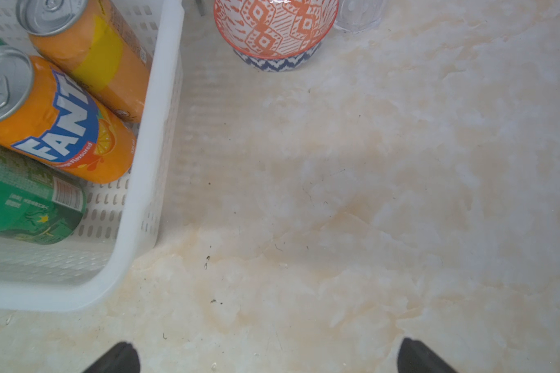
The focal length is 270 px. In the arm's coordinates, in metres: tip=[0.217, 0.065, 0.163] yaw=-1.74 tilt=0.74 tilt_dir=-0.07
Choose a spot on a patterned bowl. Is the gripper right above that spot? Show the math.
Patterned bowl: pixel (275, 9)
Spot straight below the gripper: (286, 298)
Error right in the picture: about -0.010 m
Error up in the picture: about 0.276 m
Picture right, in the arm's axes = (cos(yaw), sin(yaw)) = (cos(-1.74), sin(-1.74)) = (-0.168, -0.986)
Picture up, in the arm's axes = (-sin(yaw), cos(yaw)) = (0.986, -0.168)
Move = error right * picture right + error up * picture up = -0.010 * (-0.168, -0.986) + 0.276 * (0.986, -0.168) = (0.274, -0.037) m
Target = tip + move = (0.217, 0.065) + (0.274, -0.037) = (0.491, 0.028) m
Distance to move = sqrt(0.274^2 + (-0.037)^2) = 0.276 m
Lined up (within 0.02 m)? 0.276 >= 0.02, so no
